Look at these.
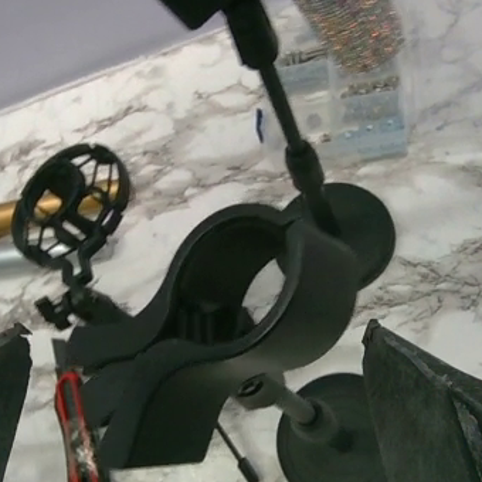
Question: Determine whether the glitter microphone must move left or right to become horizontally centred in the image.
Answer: left

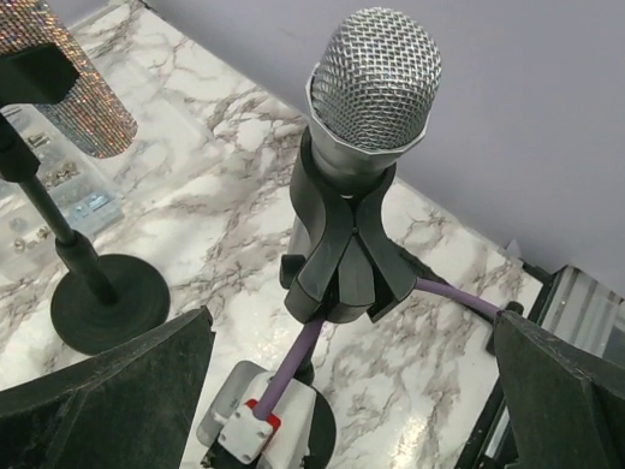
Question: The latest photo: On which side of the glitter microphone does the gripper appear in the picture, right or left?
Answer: right

